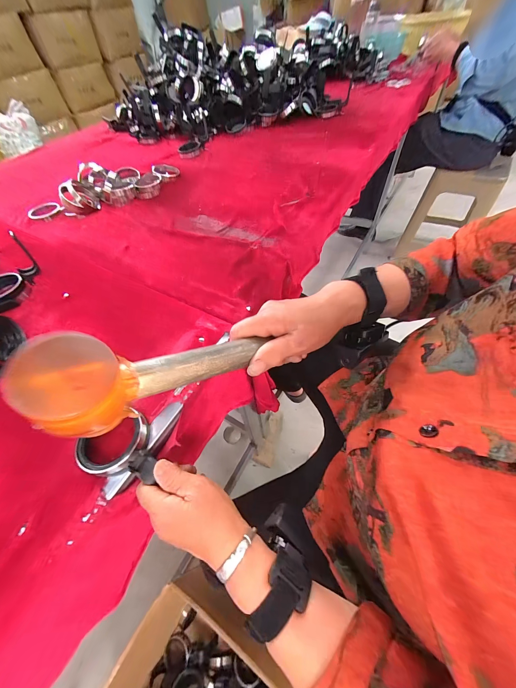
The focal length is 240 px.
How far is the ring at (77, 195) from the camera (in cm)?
57.2
